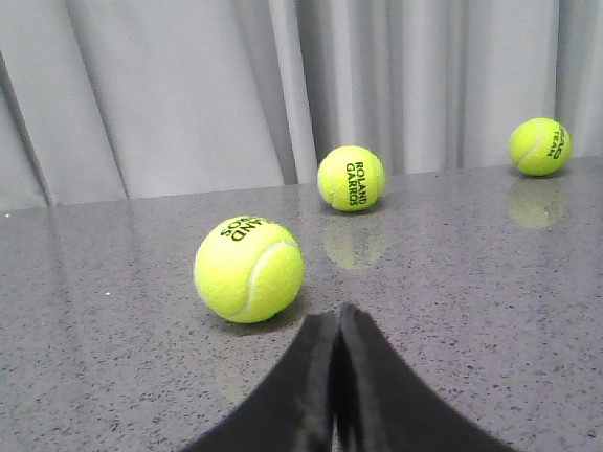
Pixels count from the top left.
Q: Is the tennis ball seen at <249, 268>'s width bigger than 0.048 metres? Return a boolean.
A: True
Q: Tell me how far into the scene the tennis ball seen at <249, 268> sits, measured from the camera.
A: Maybe 30.3 centimetres.
